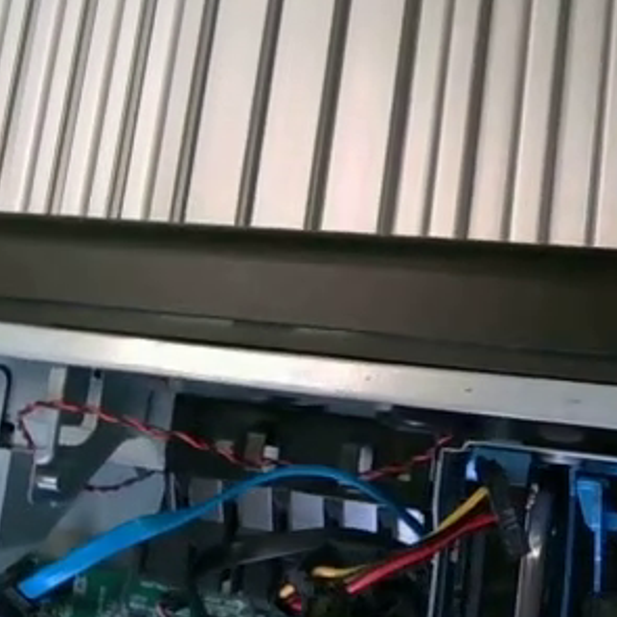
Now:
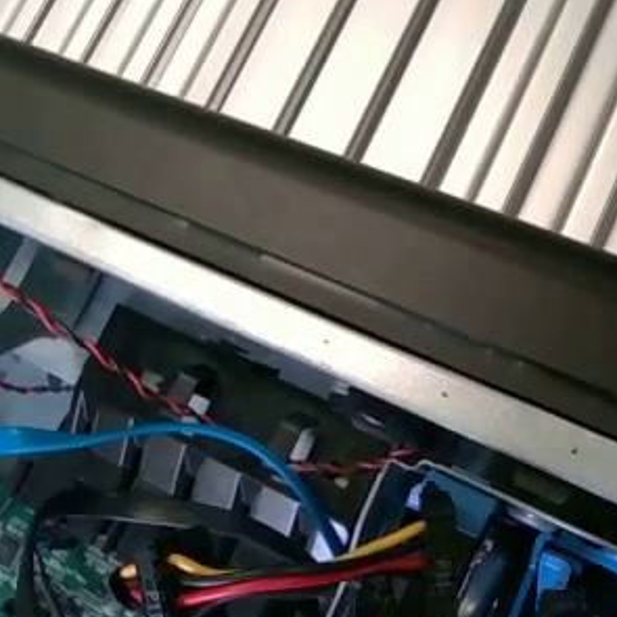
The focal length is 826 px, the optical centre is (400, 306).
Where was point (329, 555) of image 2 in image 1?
[415, 536]
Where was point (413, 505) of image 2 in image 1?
[471, 477]
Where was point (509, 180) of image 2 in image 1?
[454, 180]
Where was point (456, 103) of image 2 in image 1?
[389, 127]
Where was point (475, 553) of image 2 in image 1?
[528, 497]
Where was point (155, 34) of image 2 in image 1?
[108, 145]
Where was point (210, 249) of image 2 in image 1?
[255, 336]
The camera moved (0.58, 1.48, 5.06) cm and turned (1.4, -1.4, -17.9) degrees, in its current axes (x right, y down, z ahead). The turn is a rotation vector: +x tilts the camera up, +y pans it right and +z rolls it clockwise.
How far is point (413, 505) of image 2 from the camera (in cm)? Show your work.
Same point in image 1: (471, 477)
Lens distortion: small
With the camera's turn undone = (471, 477) rotated by (-1.4, 1.4, 17.9) degrees = (432, 515)
Disparity in x = 432 - 413 = 19 px
Pixels from centre = 432 - 400 = 32 px
Depth = (focal length * move right - pixels from centre * move ahead) / disparity = (826 * 0.58 - 32 * 5.06) / 19 = (479.08 - 161.92) / 19 = 317.16 / 19 = 16.7 cm
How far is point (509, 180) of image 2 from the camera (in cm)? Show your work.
Same point in image 1: (454, 180)
Lens distortion: small
With the camera's turn undone = (454, 180) rotated by (-1.4, 1.4, 17.9) degrees = (507, 226)
Disparity in y = 226 - 180 = 46 px
Pixels from centre = 226 - 306 = -80 px
Depth = (focal length * move down - pixels from centre * move ahead) / disparity = (826 * 1.48 - (-80) * 5.06) / 46 = (1222.48 - (-404.8)) / 46 = 1627.28 / 46 = 35.4 cm
